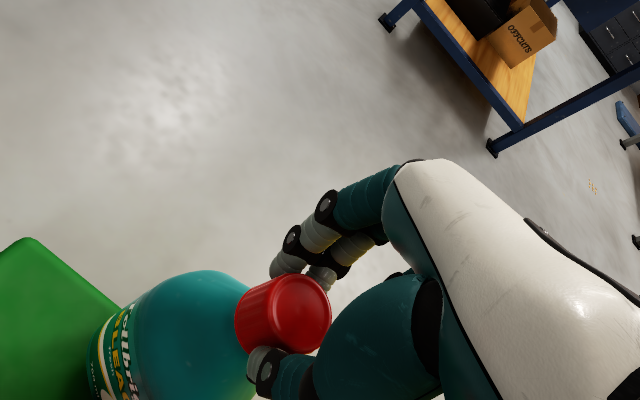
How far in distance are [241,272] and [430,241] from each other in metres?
0.786

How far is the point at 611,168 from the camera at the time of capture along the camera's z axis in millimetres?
2809

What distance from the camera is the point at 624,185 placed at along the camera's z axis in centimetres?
284.1

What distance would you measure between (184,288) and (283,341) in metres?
0.088

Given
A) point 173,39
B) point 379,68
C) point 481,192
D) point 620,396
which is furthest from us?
point 379,68

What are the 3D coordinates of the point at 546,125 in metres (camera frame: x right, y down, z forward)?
(0.866, -0.285, 1.620)

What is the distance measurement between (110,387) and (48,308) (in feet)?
0.408

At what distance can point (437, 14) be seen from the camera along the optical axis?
5.207 ft

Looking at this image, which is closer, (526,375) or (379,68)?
(526,375)

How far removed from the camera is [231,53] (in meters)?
1.080

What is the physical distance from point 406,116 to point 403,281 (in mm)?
1441

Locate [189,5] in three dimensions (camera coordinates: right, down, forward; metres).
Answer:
(-0.325, -0.485, 1.056)

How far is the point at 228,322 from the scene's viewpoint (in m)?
0.199

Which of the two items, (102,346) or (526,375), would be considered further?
(102,346)

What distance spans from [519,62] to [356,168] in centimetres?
109.0

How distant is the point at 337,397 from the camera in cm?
10.9

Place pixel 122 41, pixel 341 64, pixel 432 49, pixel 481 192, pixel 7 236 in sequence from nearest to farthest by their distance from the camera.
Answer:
pixel 481 192
pixel 7 236
pixel 122 41
pixel 341 64
pixel 432 49

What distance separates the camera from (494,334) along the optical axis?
76 mm

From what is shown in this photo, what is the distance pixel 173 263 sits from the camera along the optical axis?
2.557 feet

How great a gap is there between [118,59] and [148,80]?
2.68 inches

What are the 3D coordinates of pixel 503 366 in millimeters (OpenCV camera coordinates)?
(31, 28, 72)

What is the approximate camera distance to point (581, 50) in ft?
12.070
